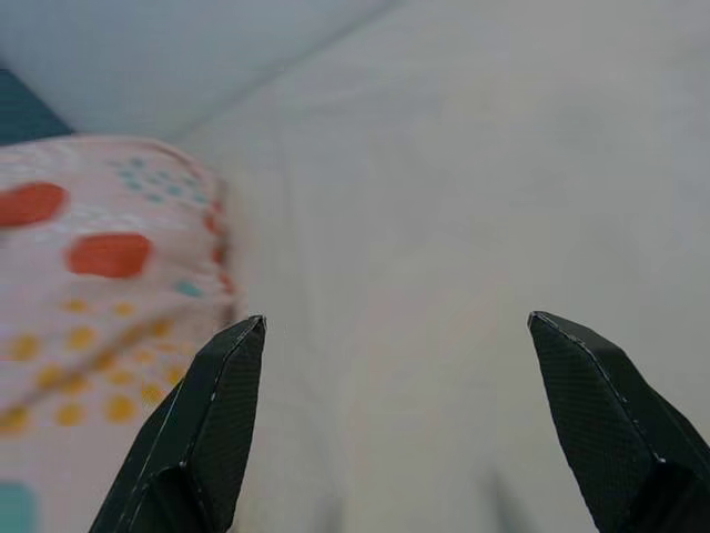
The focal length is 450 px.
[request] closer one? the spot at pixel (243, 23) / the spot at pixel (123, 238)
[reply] the spot at pixel (123, 238)
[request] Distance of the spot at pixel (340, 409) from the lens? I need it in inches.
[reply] about 10.4 inches
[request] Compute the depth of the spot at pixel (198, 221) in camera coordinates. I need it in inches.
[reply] about 18.0 inches
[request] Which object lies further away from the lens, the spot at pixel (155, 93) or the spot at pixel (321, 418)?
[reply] the spot at pixel (155, 93)
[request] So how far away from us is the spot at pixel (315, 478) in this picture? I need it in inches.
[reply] about 9.3 inches
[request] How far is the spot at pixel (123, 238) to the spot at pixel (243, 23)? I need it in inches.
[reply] about 25.0 inches
